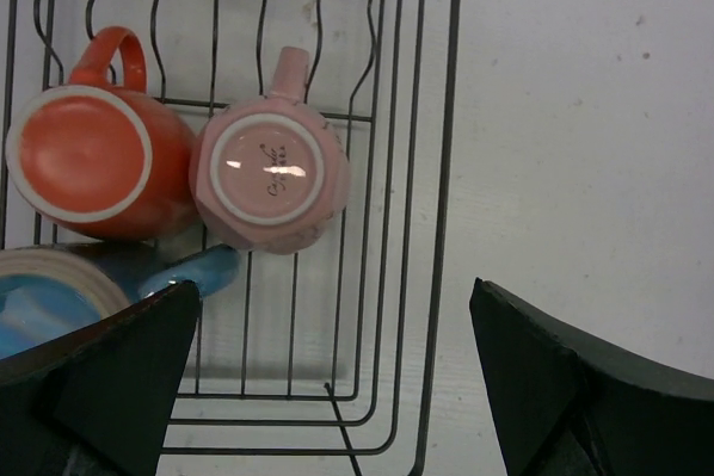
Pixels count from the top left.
If the photo were read like a map with north at the top, which of the light blue mug or the orange-red cup seen at (98, 153) would be further south? Answer in JSON.
=> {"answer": "the light blue mug"}
Suppose a robot labels objects in order along a horizontal pass, and the pink cup seen at (270, 164) gets an earlier label than the light blue mug. Did it start at the left or right? Answer in JSON.
=> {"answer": "right"}
Moving sideways at a steady speed, the light blue mug would exit the picture slowest by heading which way, right or left? Answer in JSON.
=> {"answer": "right"}
If a plan requires the orange-red cup seen at (98, 153) to be right of the gripper in the camera view, is that requirement met? Answer in JSON.
=> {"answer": "no"}
